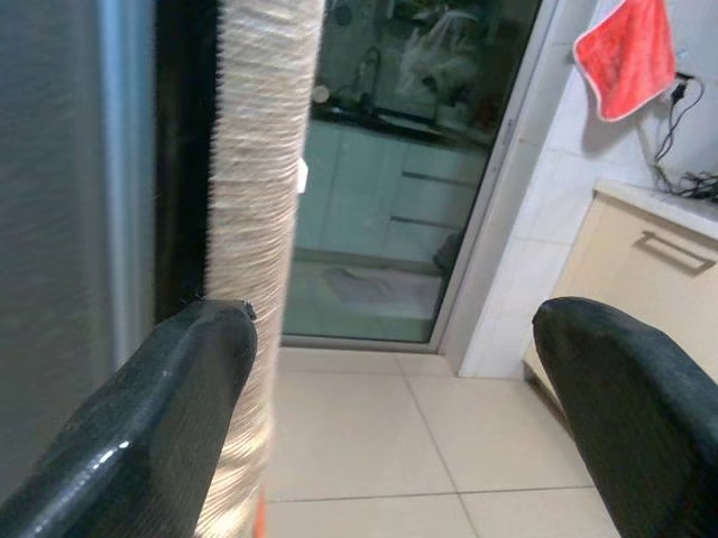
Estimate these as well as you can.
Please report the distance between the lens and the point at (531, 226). 118.2 cm.
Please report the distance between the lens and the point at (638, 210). 107.9 cm.
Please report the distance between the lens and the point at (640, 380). 6.8 cm.
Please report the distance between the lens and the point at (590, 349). 8.1 cm.
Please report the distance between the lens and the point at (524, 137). 113.9 cm.
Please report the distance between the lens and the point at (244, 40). 8.4 cm.
